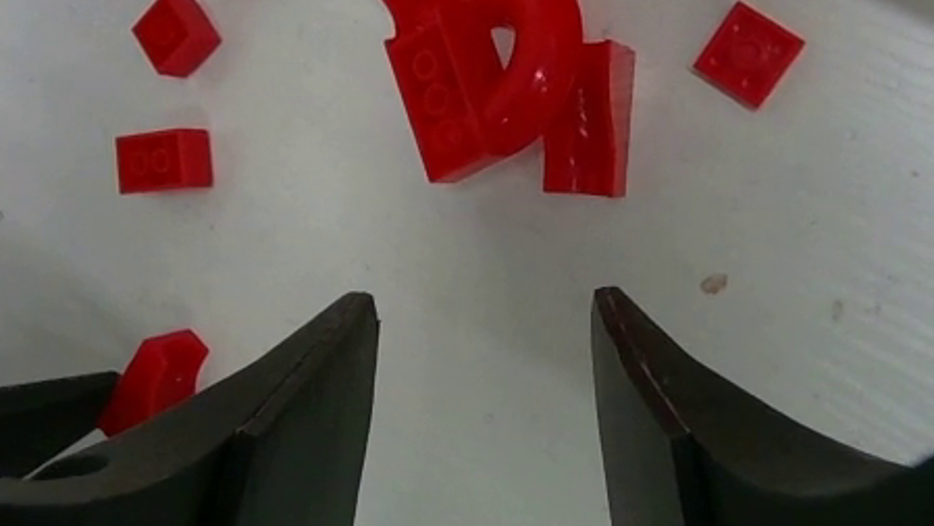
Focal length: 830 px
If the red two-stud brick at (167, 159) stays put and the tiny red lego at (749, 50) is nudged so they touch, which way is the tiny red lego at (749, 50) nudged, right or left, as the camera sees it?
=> left
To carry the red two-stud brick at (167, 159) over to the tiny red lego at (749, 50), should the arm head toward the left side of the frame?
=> no
